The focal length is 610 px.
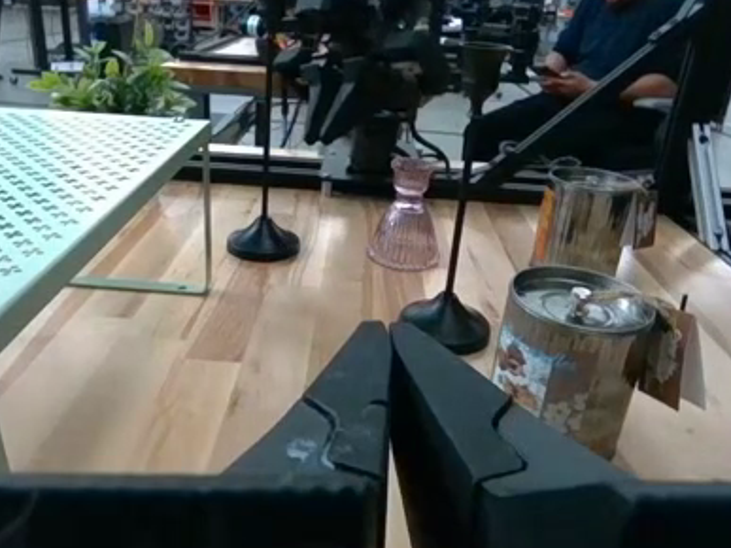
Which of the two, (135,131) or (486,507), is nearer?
(486,507)

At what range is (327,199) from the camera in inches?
28.84

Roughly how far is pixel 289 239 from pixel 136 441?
0.292m

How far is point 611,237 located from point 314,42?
314 mm

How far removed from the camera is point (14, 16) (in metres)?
3.429

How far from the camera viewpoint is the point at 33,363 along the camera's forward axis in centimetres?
39.0

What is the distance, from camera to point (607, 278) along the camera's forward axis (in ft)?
1.145

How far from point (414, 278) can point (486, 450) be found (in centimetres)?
48.9

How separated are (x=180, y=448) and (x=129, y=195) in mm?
141

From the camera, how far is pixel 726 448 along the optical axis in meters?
0.374

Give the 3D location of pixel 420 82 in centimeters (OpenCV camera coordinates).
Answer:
(4.7, -16.8, 53.3)

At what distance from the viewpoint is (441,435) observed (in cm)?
7.1

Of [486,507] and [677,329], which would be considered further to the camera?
[677,329]

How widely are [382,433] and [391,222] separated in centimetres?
53.1

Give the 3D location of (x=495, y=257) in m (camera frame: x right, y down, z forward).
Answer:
(0.128, -0.016, 0.612)

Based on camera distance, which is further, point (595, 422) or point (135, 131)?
point (135, 131)

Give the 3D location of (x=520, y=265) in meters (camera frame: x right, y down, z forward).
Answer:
(0.149, -0.009, 0.602)

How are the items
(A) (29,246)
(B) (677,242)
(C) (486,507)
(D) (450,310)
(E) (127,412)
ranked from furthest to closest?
(B) (677,242), (D) (450,310), (E) (127,412), (A) (29,246), (C) (486,507)

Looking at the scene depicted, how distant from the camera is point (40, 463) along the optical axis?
314 millimetres

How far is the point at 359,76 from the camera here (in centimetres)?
52.3

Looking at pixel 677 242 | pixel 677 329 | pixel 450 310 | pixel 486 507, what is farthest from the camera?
pixel 677 242

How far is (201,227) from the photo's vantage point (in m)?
0.619

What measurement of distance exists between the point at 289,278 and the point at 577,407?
0.281m
